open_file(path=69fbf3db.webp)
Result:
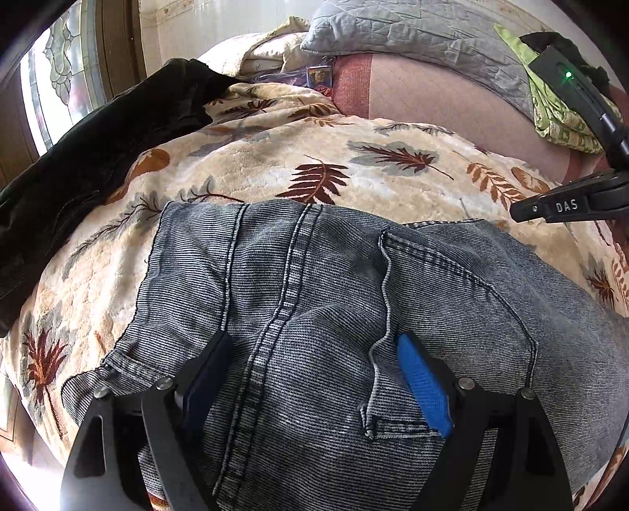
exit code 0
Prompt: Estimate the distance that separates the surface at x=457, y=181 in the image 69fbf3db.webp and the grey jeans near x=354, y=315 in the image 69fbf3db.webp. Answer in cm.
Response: 27.9cm.

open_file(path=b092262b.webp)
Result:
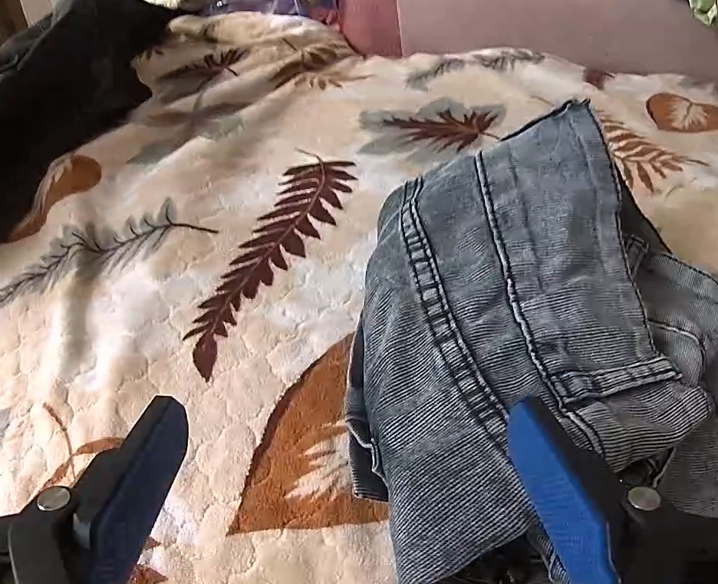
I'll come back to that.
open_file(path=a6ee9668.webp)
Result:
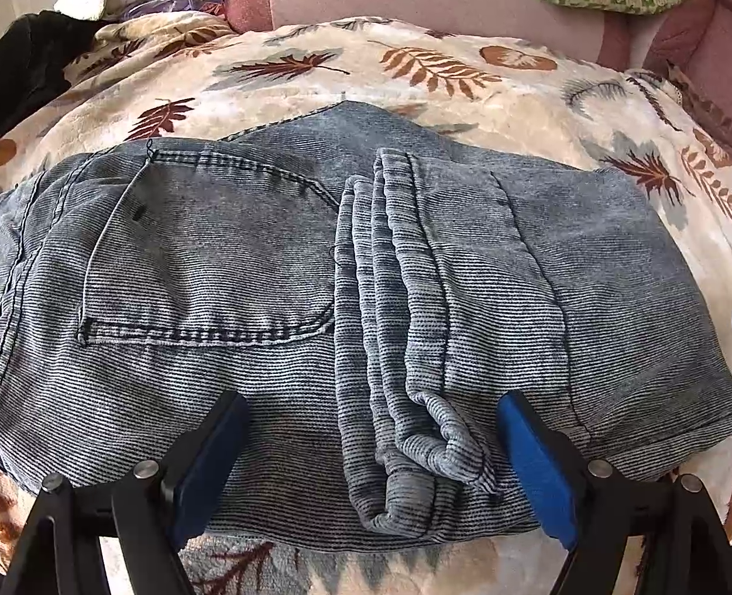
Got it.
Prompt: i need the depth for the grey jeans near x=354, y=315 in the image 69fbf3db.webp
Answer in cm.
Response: 10.5cm.

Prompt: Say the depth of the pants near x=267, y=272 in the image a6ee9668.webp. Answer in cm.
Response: 13.6cm.

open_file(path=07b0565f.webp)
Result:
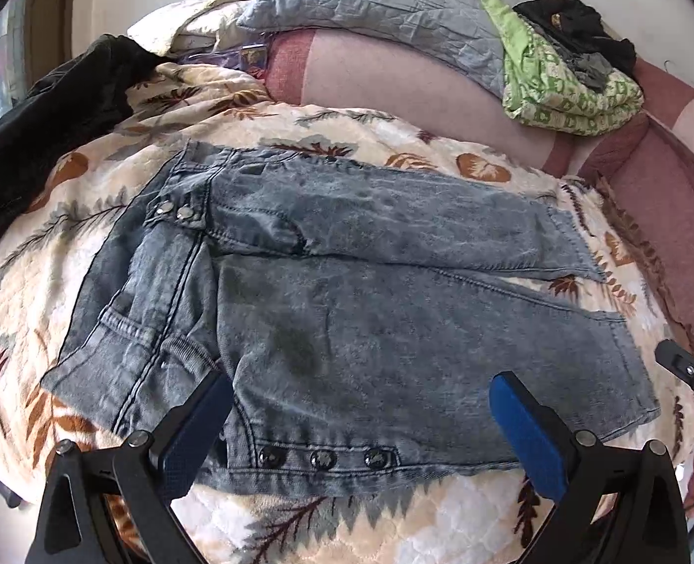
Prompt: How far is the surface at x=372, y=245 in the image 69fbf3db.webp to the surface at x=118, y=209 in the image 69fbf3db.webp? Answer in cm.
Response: 29.3cm.

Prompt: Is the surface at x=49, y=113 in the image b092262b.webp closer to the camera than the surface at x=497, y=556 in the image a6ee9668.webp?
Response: Nope.

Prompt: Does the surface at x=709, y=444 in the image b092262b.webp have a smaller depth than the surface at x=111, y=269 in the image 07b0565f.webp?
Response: Yep.

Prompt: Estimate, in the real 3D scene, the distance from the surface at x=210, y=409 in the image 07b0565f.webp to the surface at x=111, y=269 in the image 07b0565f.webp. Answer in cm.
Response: 19.8cm.

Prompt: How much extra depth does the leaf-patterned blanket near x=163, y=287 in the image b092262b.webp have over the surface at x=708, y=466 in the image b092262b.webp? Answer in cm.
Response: 12.9cm.

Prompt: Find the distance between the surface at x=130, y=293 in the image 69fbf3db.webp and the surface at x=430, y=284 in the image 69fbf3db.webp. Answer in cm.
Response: 20.6cm.

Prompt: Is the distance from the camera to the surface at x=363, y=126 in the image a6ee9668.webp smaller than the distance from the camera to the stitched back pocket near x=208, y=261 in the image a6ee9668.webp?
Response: Nope.

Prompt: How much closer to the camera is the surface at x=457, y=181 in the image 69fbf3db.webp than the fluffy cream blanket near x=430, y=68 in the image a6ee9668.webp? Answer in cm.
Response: 4.7cm.

